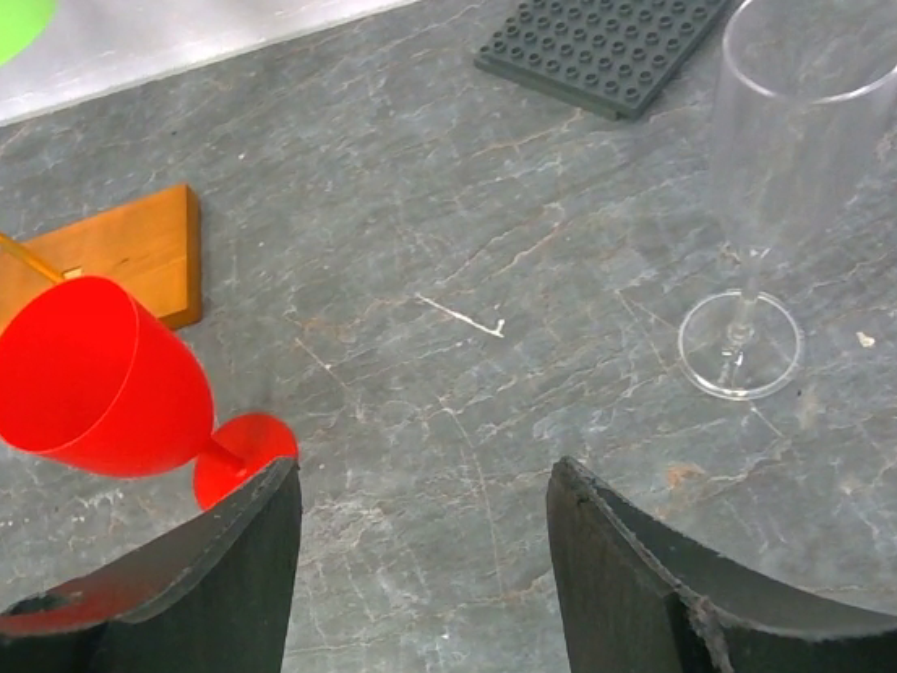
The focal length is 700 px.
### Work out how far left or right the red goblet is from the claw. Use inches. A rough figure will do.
left by 7 inches

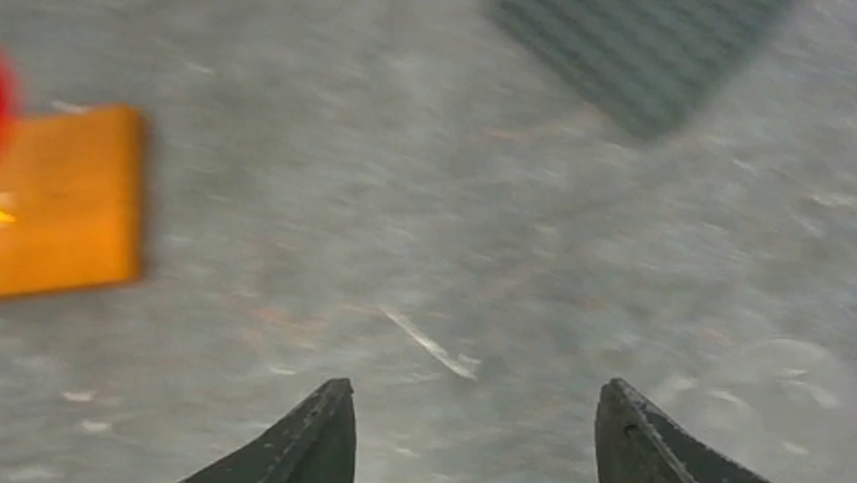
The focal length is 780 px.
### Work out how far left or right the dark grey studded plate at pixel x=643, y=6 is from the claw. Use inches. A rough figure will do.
right by 4 inches

